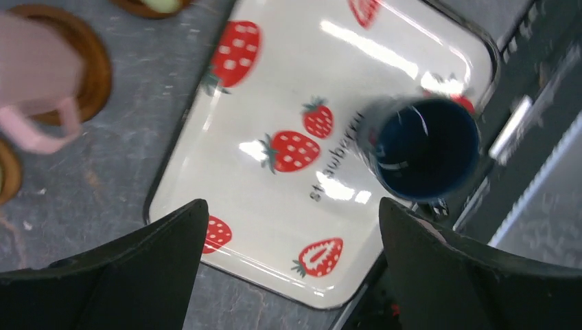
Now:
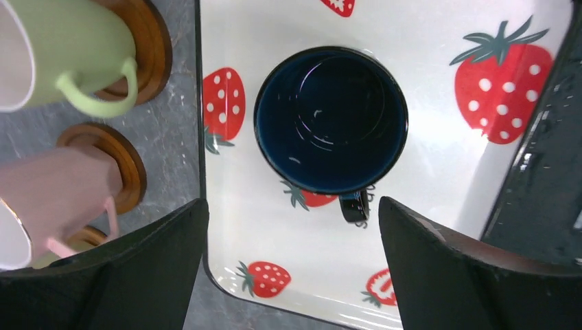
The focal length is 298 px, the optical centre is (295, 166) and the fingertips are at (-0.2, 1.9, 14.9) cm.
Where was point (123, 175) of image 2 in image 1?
[86, 82]
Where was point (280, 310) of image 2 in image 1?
[210, 267]
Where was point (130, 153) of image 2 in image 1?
[106, 62]
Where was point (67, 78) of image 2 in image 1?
out of view
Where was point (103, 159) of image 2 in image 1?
[76, 54]
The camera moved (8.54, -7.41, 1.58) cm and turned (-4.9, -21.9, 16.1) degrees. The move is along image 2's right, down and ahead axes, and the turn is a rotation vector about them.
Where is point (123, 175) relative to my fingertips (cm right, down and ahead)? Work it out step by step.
Match in image 1: (86, 82)
Lens distortion: small
With the camera's turn undone = (86, 82) rotated by (4.9, 21.9, -16.1) degrees = (207, 109)
Disparity in x = 207 - 123 = 84 px
Pixels from centre = 207 - 295 = -88 px
Depth = (focal length * move right - pixels from centre * move ahead) / disparity = (298 * 8.54 - (-88) * 1.58) / 84 = (2544.92 - (-139.04)) / 84 = 2683.96 / 84 = 32.0 cm
Right of the camera ~ -18.8 cm
Down from the camera ~ 1.0 cm
Offset = (right, down, depth) - fingertips = (-18.8, 1.0, 32.0) - (-0.2, 1.9, 14.9) = (-18.6, -0.9, 17.1) cm
Is that point where the fingertips would close? no
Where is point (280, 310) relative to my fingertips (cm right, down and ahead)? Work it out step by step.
Match in image 1: (210, 267)
Lens distortion: small
With the camera's turn undone = (210, 267) rotated by (4.9, 21.9, -16.1) degrees = (352, 241)
Disparity in x = 352 - 280 = 72 px
Pixels from centre = 352 - 295 = 57 px
Depth = (focal length * move right - pixels from centre * move ahead) / disparity = (298 * 8.54 - 57 * 1.58) / 72 = (2544.92 - 90.06) / 72 = 2454.86 / 72 = 34.1 cm
Right of the camera ~ -1.8 cm
Down from the camera ~ 16.6 cm
Offset = (right, down, depth) - fingertips = (-1.8, 16.6, 34.1) - (-0.2, 1.9, 14.9) = (-1.6, 14.7, 19.2) cm
Is that point where the fingertips would close? no
